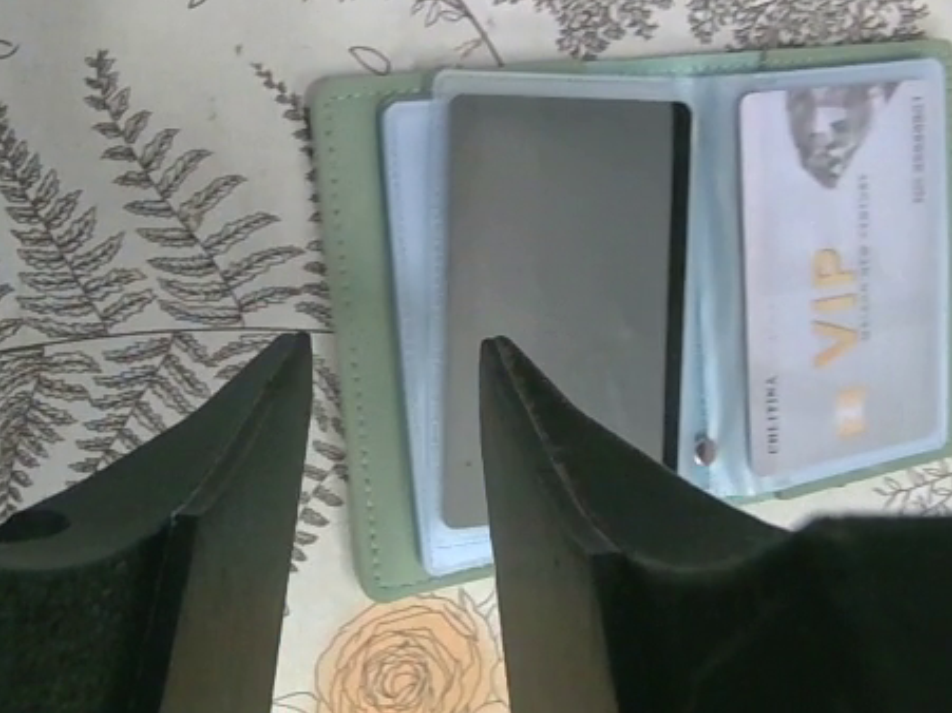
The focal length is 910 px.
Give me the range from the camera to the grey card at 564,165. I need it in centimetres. 18.6 cm
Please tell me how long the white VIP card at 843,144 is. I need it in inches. 3.6 in
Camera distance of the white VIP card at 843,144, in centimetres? 20.0 cm
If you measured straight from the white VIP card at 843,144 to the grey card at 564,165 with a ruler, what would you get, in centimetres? 6.6 cm
